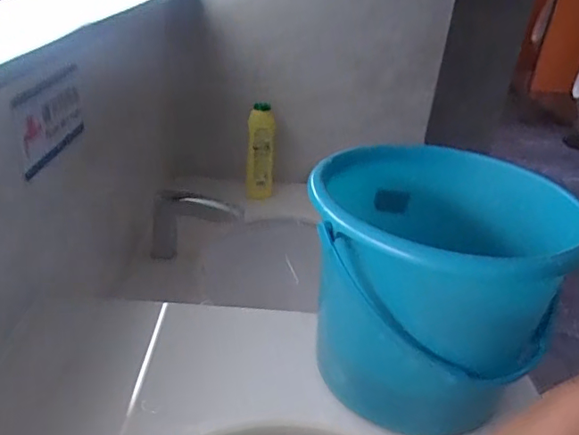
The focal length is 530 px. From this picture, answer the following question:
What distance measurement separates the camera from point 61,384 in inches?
23.64

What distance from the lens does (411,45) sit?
1.25 m

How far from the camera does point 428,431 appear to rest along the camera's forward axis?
0.52 metres

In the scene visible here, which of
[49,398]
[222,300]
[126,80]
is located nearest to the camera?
[49,398]

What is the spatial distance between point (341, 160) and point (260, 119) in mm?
754

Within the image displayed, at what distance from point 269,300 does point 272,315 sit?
0.64m

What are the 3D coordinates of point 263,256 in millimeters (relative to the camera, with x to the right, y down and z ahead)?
(-62, 93, 1257)

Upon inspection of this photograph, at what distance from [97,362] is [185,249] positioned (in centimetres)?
49.2

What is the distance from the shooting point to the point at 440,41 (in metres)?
1.24

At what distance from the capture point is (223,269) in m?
1.21

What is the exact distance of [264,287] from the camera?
50.73 inches

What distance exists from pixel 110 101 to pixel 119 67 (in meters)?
0.13

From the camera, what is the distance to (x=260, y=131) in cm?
128.9

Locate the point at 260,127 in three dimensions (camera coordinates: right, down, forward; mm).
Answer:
(-72, -220, 1286)

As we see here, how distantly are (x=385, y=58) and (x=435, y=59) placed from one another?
0.379 ft

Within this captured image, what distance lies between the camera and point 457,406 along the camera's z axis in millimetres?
511

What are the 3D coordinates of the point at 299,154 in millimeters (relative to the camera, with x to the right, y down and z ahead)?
(25, -162, 1369)

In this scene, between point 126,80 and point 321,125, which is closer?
point 126,80

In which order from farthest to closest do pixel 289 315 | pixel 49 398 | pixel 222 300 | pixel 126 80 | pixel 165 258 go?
1. pixel 222 300
2. pixel 165 258
3. pixel 126 80
4. pixel 289 315
5. pixel 49 398

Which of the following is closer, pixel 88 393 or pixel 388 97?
pixel 88 393

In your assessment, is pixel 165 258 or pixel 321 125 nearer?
pixel 165 258

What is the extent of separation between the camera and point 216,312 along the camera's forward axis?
646 mm

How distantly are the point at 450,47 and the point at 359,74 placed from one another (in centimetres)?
22.7
